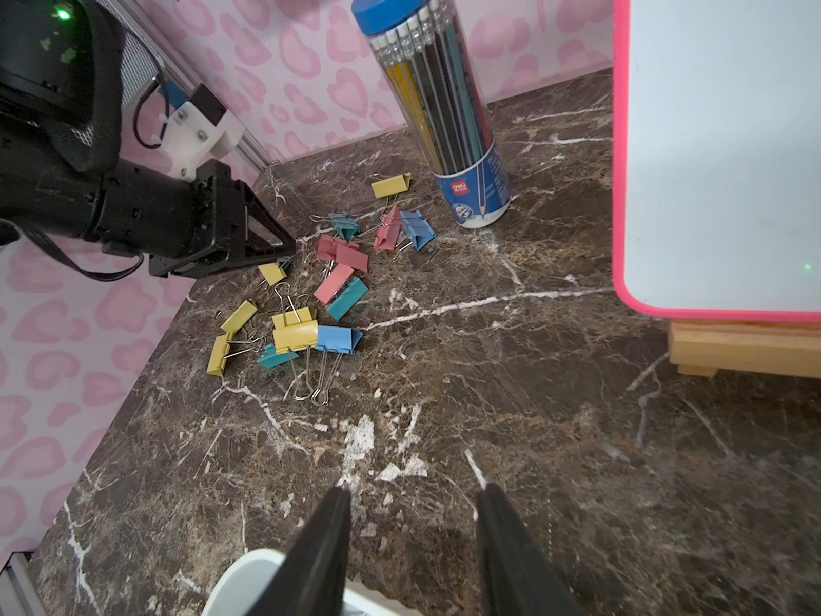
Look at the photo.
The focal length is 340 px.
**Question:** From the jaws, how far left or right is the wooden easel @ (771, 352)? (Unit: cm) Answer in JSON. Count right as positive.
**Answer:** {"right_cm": 17.4}

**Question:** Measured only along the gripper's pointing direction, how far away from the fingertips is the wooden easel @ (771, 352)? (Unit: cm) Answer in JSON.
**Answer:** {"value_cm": 7.8}

